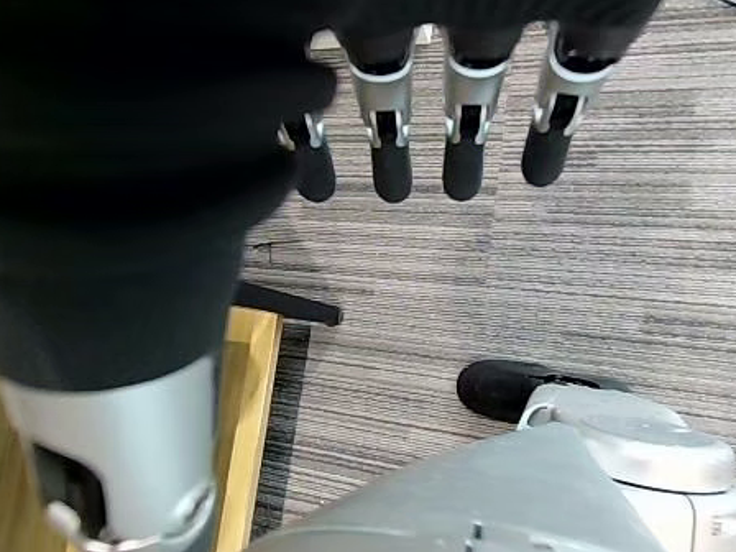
In this picture, how far from the camera is the spot at (x=335, y=202) in millimetres?
Answer: Around 697 mm
How far off is the spot at (x=577, y=523) from whoever took this picture in millimetres?
Answer: Around 103 mm
990 mm — is the spot at (x=630, y=191) closer than that to the camera? Yes or no?
Answer: Yes
Distance from camera: which is greater, the spot at (x=493, y=96) or the spot at (x=677, y=174)?
Answer: The spot at (x=677, y=174)
